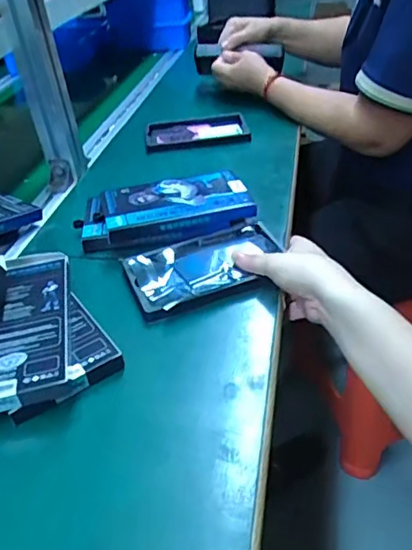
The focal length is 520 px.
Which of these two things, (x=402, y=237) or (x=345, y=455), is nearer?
(x=402, y=237)

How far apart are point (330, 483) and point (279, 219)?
2.380 ft

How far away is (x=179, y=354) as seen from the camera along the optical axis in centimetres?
44.2

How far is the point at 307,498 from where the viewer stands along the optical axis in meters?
1.09

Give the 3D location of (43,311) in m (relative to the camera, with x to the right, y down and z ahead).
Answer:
(-0.141, 0.031, 0.453)

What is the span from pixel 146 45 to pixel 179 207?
92.7 cm

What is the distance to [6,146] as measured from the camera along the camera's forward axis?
53.18 inches

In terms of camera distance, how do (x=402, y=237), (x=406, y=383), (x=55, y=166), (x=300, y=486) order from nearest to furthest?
(x=406, y=383) → (x=55, y=166) → (x=402, y=237) → (x=300, y=486)

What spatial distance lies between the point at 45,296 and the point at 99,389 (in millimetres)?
107

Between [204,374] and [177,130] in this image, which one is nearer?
[204,374]

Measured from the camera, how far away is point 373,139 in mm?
773

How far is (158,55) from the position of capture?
4.384 feet

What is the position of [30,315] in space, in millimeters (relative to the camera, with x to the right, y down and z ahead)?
(-152, 35, 450)

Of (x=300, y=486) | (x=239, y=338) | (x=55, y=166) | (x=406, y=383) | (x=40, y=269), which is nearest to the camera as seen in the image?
(x=406, y=383)

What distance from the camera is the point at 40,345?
417mm

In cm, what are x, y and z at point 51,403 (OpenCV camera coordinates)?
(-12.0, 10.1, 40.7)

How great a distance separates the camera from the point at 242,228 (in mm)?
582

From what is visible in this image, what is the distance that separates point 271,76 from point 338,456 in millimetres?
773

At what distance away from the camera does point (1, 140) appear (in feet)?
4.41

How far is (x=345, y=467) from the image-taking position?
1.09 metres

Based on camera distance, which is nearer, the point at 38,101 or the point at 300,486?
the point at 38,101

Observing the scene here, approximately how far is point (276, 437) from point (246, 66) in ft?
2.43

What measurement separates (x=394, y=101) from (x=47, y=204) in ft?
1.58
